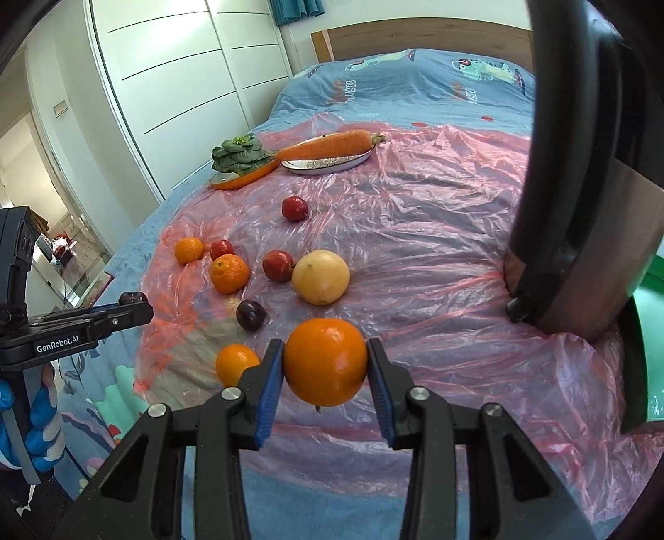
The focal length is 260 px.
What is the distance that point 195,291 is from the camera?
0.284 m

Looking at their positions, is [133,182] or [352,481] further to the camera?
[133,182]

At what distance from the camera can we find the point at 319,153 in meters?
0.434

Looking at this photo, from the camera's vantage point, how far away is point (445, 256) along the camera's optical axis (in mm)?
224

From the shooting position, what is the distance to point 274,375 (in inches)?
3.71

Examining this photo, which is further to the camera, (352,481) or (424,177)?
(424,177)

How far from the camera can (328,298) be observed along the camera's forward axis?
0.225 metres

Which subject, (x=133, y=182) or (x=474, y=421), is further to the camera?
(x=133, y=182)

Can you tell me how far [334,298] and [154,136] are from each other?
1112mm

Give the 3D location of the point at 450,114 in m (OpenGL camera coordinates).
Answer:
(0.373, 0.486, -0.573)

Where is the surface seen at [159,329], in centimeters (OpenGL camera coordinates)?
(-19.8, -6.1, -25.7)

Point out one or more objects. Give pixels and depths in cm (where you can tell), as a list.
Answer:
- sheet [436,257]: 22.7 cm
- black handle [559,166]
- green bin [652,332]

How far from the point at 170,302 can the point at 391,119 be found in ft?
2.187

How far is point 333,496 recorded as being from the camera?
0.119m

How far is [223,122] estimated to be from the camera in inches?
42.97

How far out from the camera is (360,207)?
0.302 meters

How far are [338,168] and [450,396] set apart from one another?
0.379 m

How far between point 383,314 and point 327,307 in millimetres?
52
